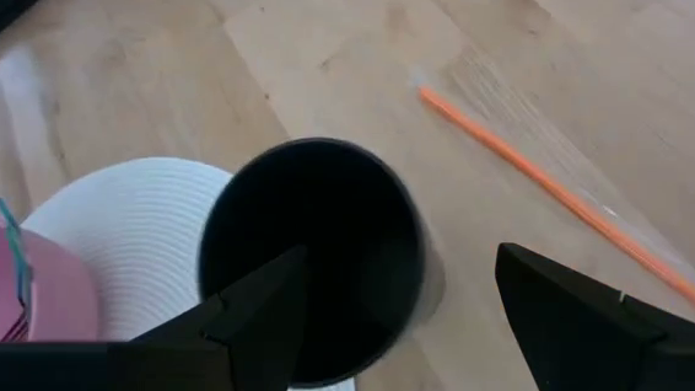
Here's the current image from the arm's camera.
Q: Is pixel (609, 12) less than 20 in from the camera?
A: yes
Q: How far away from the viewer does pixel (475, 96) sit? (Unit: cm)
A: 24.7
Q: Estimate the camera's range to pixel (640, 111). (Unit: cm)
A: 21.2
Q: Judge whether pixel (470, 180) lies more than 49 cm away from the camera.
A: no
